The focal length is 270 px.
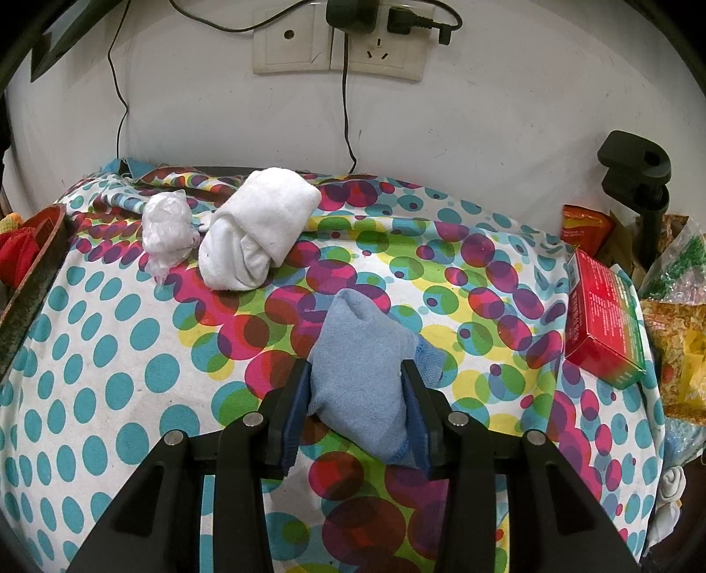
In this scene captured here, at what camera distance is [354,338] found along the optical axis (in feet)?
0.365

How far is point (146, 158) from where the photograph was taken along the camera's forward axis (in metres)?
0.297

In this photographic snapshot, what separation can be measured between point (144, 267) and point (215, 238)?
8.9cm

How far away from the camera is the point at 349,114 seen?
0.738 ft

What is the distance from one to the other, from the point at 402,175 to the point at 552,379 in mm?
236

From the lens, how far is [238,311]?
15.4 cm

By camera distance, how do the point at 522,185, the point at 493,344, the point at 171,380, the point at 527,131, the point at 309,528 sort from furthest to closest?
the point at 522,185
the point at 527,131
the point at 493,344
the point at 171,380
the point at 309,528

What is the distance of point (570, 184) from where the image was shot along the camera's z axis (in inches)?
7.99

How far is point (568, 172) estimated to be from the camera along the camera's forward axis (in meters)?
0.195

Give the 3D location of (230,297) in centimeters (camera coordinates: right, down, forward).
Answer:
(-7.7, -0.1, 16.0)

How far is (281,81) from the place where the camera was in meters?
0.206

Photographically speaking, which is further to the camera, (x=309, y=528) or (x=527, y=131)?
(x=527, y=131)

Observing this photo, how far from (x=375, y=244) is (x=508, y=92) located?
0.199 meters

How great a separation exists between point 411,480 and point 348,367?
62mm

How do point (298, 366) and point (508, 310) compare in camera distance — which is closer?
point (298, 366)

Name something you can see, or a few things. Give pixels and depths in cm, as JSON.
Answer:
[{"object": "blue sock", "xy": [358, 375], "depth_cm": 10.5}]

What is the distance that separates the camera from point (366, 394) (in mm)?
101

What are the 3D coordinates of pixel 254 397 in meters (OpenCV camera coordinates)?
(-0.048, 0.048, 0.122)
